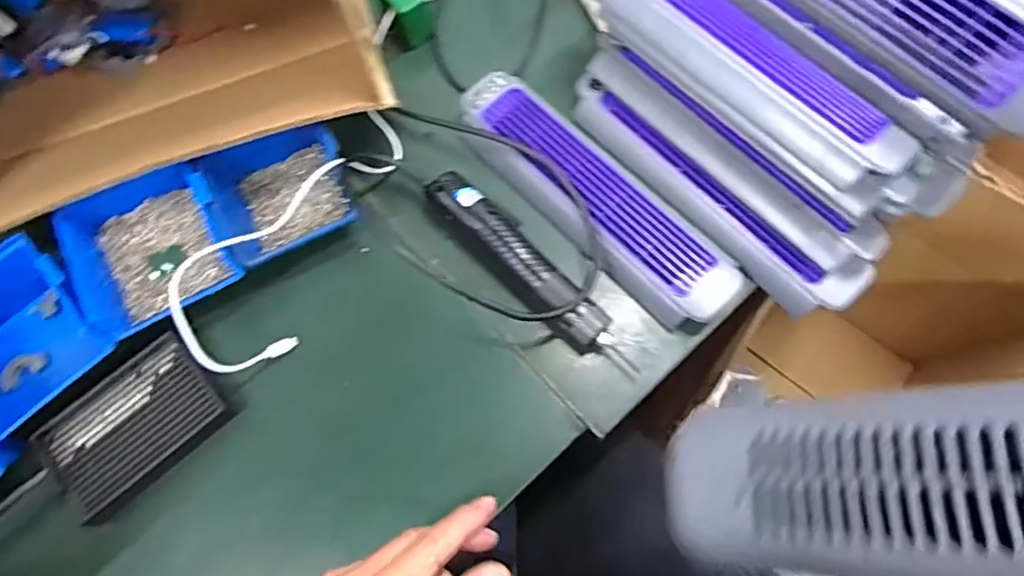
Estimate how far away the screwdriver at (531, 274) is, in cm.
49.1
